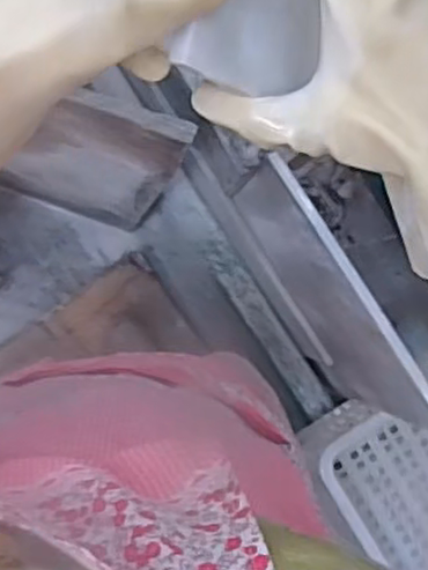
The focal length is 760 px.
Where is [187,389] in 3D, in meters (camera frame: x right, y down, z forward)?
(-0.017, 0.063, 0.466)

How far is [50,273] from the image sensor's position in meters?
1.21

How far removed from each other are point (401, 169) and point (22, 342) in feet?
3.10

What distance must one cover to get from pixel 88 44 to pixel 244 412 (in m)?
0.27

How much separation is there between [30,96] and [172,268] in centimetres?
97.3

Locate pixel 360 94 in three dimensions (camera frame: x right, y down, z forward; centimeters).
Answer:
(5.8, -7.6, 31.0)

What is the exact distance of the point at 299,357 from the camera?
108.8cm

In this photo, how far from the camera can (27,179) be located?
1023 millimetres

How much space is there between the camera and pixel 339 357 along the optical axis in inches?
37.39

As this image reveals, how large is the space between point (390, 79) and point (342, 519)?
73.5 centimetres

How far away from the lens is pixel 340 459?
1.08 metres

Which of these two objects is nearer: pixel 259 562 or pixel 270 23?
pixel 259 562

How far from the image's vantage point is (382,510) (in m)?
1.06

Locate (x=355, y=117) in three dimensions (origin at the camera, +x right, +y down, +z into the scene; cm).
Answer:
(5.7, -6.8, 31.5)

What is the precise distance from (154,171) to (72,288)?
0.46 m

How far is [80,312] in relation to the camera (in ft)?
3.97

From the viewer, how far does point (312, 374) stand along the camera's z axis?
1089 millimetres

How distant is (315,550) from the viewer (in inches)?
9.18
